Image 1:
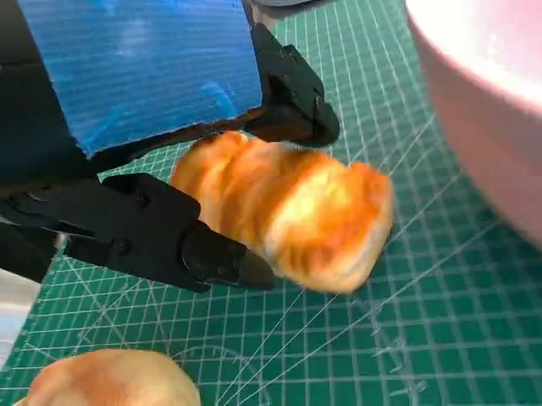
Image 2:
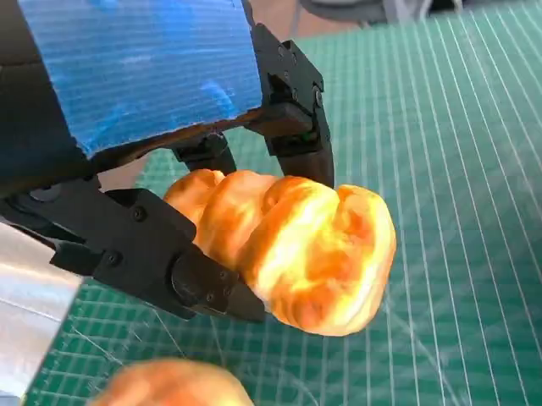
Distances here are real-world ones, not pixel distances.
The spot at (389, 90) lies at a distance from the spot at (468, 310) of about 187 millimeters.
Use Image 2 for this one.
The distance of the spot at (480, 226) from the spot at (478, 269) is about 28 millimeters.
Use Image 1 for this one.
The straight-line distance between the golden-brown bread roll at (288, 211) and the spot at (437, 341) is 71 millimeters.
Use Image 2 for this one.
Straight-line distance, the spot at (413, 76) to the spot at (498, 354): 223 millimeters.
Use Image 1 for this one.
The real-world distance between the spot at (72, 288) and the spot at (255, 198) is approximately 142 millimeters.
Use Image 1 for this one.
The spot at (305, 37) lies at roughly 291 millimeters from the camera.
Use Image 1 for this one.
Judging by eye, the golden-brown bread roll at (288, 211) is 124 millimeters from the camera.
